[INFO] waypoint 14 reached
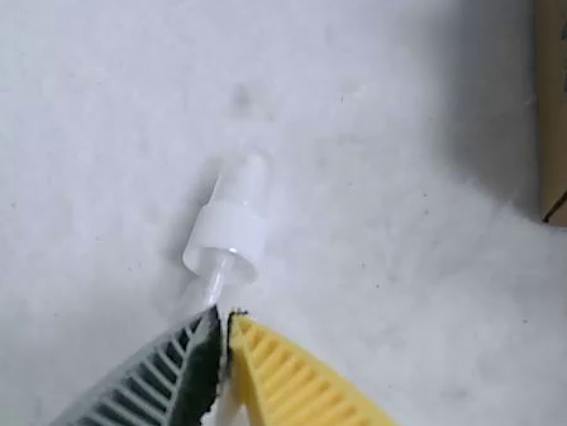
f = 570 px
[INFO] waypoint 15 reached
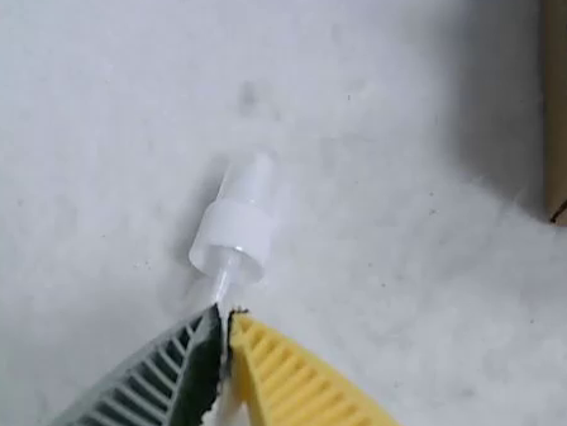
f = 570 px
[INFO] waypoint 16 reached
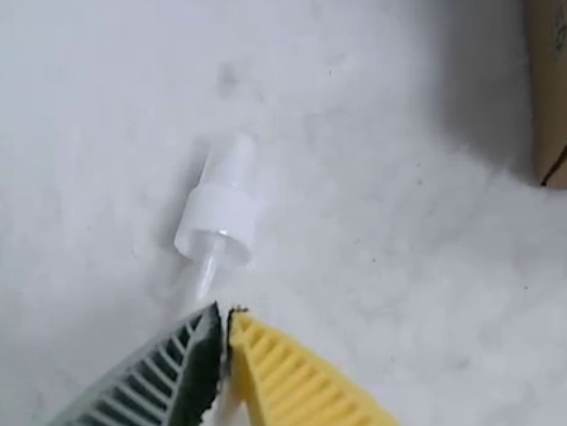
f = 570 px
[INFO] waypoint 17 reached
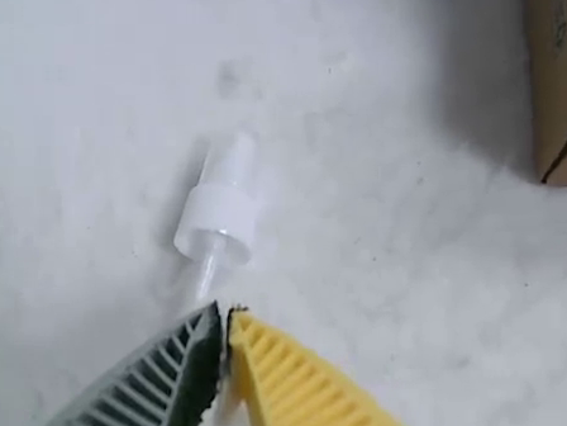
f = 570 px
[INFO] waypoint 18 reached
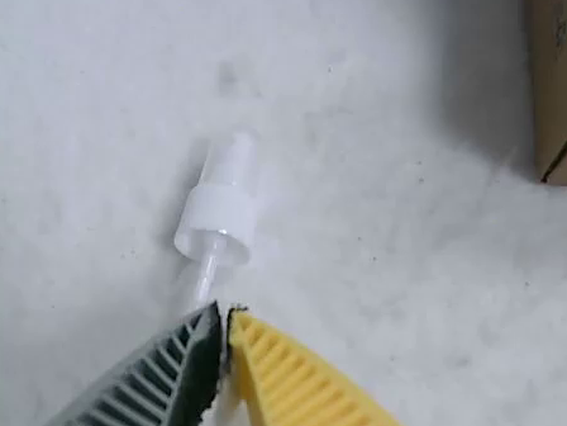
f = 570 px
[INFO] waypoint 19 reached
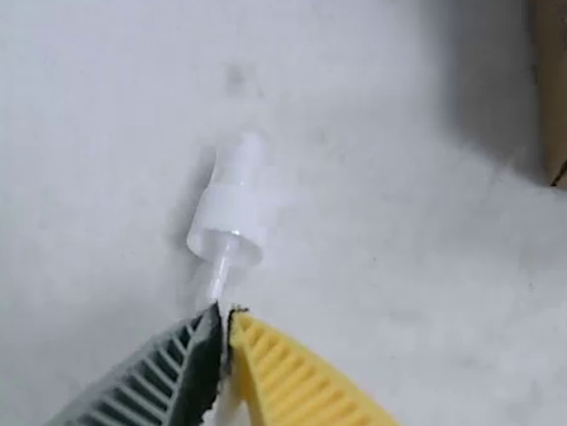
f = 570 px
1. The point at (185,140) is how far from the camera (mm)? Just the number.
200
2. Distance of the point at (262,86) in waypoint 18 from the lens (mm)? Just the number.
206
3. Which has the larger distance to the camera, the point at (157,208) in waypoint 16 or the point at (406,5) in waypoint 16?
point at (406,5) in waypoint 16
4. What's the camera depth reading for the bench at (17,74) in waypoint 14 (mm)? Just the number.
216
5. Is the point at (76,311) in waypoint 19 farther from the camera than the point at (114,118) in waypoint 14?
Nope.
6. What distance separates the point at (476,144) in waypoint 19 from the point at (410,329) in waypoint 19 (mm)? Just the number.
69
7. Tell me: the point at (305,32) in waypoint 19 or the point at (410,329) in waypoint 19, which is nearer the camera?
point at (410,329) in waypoint 19
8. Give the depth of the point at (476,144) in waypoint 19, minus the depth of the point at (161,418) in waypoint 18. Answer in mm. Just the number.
102
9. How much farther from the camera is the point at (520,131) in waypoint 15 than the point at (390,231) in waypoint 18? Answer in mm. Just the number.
28
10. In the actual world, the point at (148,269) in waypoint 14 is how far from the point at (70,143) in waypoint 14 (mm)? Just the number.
59
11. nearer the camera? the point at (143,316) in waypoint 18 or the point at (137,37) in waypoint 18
point at (143,316) in waypoint 18
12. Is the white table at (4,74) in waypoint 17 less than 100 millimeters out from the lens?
Nope.
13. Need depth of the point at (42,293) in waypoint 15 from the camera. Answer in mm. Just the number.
173
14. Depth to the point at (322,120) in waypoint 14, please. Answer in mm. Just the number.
207
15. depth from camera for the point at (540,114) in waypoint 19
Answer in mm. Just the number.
200
